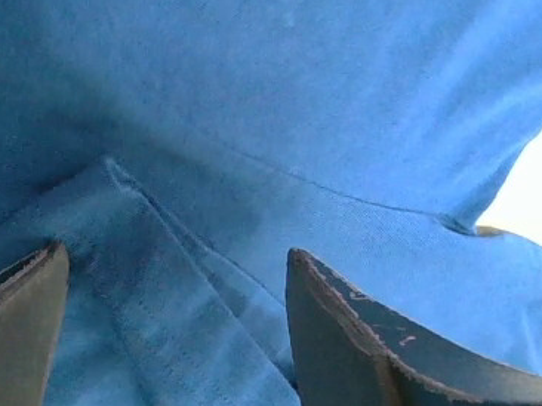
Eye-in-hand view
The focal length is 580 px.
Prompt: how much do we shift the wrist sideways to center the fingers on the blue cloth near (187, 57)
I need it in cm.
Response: Measured sideways from the fingers, the position of the blue cloth near (187, 57) is 0.4 cm right.

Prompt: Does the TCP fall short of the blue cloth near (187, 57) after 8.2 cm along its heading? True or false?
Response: False.

